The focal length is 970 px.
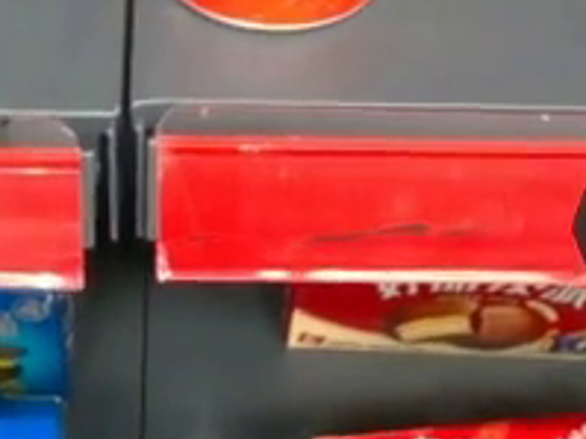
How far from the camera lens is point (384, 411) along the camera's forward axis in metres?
0.650

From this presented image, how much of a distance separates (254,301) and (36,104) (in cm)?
45.2

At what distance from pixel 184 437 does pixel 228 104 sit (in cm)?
41.2

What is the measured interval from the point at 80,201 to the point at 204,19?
0.210 ft

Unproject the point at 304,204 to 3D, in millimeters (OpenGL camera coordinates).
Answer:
(2, 4, -255)

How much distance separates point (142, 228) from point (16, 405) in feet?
0.889

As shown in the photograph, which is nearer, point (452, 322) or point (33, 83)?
point (33, 83)

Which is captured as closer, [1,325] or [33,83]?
[33,83]

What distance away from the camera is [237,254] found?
10.23 inches

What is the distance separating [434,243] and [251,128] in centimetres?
5.8

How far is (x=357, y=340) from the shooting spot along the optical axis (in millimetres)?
667

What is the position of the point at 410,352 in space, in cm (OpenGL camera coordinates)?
(7.7, -9.1, -67.7)

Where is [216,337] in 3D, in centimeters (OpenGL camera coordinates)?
(-5.5, -8.2, -66.8)

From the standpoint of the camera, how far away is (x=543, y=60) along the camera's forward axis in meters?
0.271

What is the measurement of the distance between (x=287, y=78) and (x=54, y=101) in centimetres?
6.2

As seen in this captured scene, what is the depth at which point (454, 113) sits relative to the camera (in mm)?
257

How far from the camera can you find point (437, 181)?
0.256 m

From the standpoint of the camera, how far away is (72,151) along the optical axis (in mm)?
241

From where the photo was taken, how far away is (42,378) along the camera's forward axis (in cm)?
58.5

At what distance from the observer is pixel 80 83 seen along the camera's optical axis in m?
0.251

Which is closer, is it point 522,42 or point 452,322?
point 522,42
